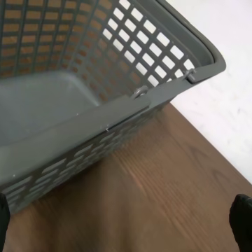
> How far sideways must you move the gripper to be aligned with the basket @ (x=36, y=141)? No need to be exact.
Looks like 4 cm to the left.
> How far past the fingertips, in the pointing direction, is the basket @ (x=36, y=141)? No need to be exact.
About 3 cm along the axis.
